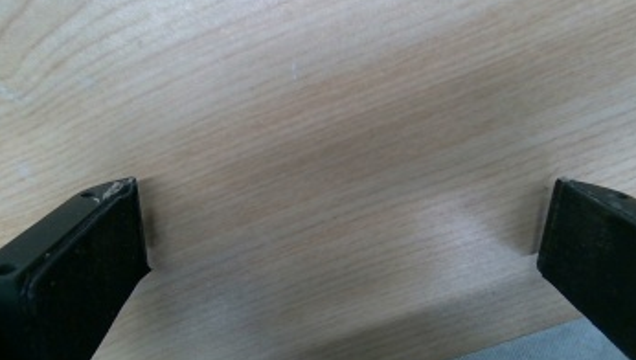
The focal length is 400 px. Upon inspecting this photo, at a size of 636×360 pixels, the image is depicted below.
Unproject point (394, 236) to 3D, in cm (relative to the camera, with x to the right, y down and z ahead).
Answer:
(1.9, 1.4, 9.8)

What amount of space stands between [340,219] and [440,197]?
24 millimetres

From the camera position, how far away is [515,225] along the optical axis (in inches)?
3.83

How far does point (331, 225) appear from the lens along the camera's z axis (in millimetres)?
98

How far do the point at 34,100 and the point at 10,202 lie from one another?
0.028 m

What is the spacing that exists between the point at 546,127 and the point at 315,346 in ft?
0.258

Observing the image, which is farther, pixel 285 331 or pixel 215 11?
pixel 285 331

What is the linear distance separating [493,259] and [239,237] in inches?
2.48

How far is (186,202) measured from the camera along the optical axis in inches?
3.81

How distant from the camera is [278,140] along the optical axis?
0.303ft

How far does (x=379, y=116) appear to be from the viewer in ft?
0.298

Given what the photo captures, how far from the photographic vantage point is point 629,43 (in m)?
0.087

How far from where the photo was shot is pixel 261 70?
8.8 centimetres

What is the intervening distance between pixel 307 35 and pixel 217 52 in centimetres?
2.0

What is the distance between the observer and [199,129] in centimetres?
9.2

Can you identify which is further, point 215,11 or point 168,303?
point 168,303

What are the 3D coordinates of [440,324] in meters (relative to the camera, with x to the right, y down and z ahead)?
(0.032, 0.038, 0.105)

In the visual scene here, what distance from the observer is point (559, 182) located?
3.26 inches

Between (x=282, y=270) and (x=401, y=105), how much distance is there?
5.0 cm

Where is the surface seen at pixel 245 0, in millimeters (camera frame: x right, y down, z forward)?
(-15, -38, 84)
